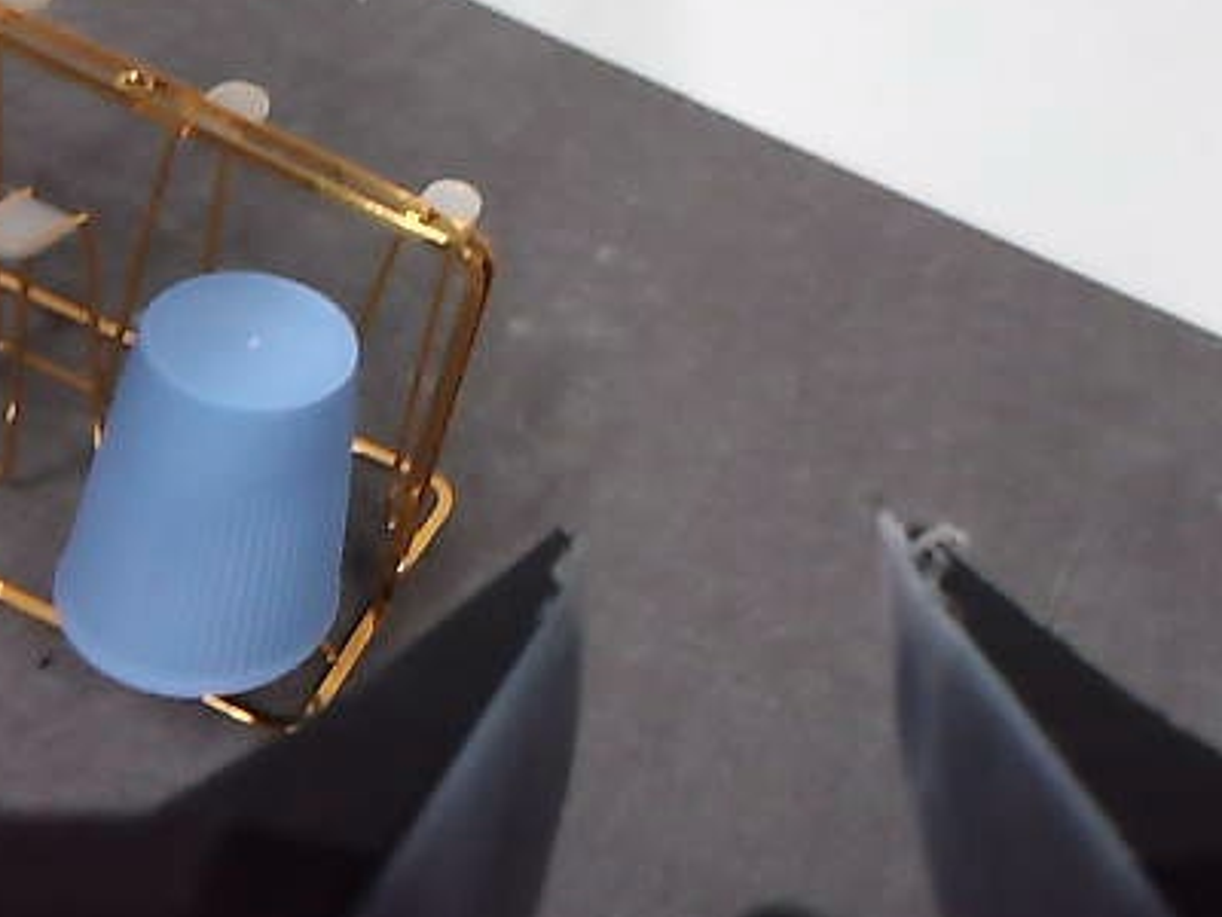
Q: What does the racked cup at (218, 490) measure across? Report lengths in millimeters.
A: 70 millimeters.
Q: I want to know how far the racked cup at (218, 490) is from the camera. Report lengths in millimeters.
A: 363 millimeters.
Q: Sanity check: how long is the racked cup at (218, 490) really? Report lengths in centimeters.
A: 12.6 centimeters.
